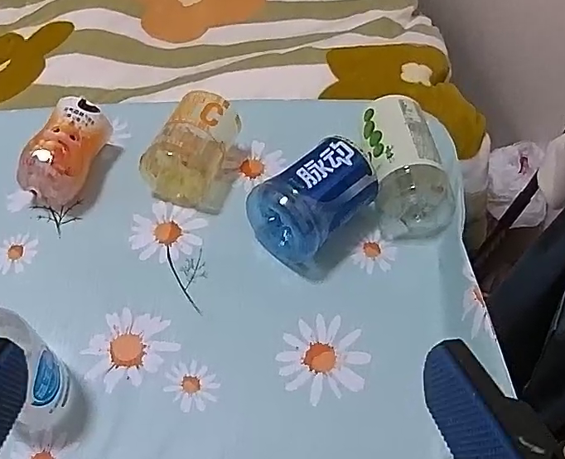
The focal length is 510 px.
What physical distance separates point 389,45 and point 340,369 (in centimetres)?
55.1

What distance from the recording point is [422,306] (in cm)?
37.0

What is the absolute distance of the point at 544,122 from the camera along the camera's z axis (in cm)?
79.1

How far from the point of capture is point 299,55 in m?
0.686

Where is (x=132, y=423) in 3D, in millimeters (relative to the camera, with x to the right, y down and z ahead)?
(-94, 128, 304)

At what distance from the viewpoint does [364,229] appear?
40.9cm

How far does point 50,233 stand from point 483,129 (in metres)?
0.532

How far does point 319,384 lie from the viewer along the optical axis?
33.1 centimetres

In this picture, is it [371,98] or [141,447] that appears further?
[371,98]

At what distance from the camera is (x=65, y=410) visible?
30.3cm

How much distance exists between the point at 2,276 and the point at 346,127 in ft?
1.102

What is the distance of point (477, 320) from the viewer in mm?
310

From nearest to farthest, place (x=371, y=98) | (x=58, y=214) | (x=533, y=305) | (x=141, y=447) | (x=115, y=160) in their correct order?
(x=141, y=447) < (x=533, y=305) < (x=58, y=214) < (x=115, y=160) < (x=371, y=98)

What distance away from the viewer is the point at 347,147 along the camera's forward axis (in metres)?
0.375

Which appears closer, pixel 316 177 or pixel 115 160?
pixel 316 177

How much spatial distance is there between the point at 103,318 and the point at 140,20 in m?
0.691

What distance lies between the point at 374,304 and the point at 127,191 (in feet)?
0.728

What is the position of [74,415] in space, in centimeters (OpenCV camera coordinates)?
(-13.5, 12.6, 30.2)

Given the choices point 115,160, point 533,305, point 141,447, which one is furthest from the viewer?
point 115,160

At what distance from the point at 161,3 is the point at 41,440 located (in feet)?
2.783

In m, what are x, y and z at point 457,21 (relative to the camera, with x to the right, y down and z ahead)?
(0.411, -0.463, 1.043)

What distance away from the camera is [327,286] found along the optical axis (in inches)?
14.83

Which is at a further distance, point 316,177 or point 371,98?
point 371,98
